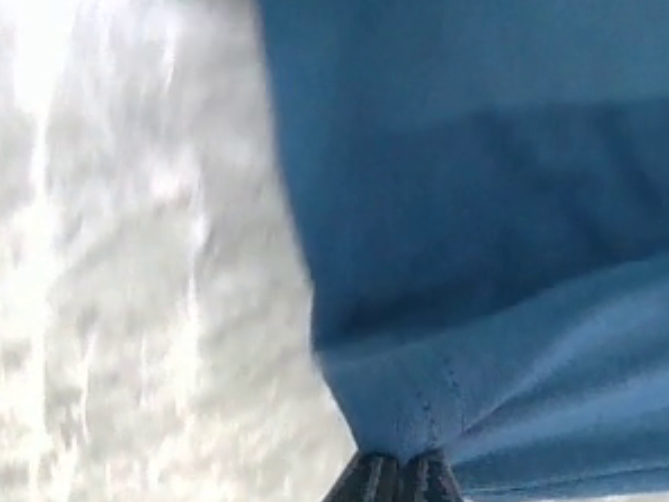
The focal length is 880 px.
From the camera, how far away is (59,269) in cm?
22.4

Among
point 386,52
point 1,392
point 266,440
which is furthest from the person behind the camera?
point 266,440

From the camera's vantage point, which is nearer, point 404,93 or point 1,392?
point 404,93

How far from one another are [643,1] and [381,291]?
0.093m

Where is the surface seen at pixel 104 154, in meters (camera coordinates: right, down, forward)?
(-0.050, -0.021, 0.206)

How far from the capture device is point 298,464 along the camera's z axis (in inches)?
11.33

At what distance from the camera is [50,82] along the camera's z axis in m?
0.194

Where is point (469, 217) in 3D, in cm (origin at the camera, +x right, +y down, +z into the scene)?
(3.4, -0.8, 22.2)

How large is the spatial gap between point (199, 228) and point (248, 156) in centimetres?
2.3

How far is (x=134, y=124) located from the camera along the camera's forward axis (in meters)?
0.202

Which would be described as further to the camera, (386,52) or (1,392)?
(1,392)

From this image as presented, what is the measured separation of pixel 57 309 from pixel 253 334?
0.050 meters

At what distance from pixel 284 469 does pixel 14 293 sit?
10.6 cm

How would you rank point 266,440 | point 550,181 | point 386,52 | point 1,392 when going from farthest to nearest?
point 266,440 → point 1,392 → point 550,181 → point 386,52

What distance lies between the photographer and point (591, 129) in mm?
213

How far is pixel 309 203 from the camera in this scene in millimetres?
220

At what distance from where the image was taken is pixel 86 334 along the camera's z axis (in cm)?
23.9

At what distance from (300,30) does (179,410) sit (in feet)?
0.401

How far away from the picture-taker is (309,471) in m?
0.291

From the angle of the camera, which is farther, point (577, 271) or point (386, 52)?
point (577, 271)

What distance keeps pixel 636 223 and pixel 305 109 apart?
0.092 meters

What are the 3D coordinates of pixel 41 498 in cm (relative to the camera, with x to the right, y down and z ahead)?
(-9.1, 7.7, 27.9)

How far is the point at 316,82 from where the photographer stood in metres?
0.201
